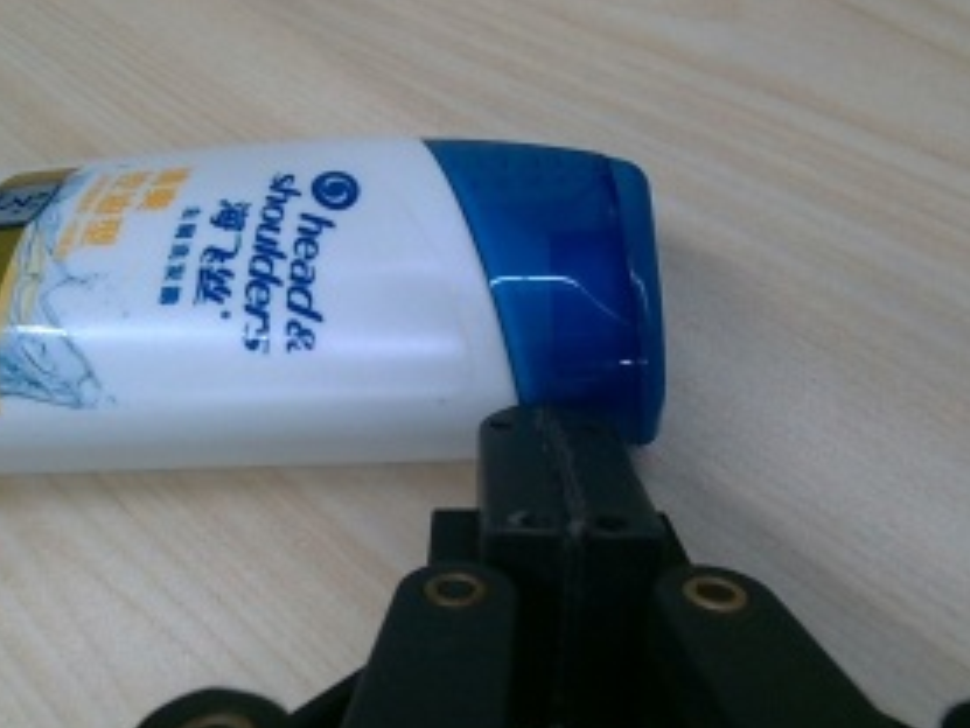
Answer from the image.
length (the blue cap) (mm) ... 49
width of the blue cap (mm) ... 23
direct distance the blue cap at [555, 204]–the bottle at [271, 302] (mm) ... 43
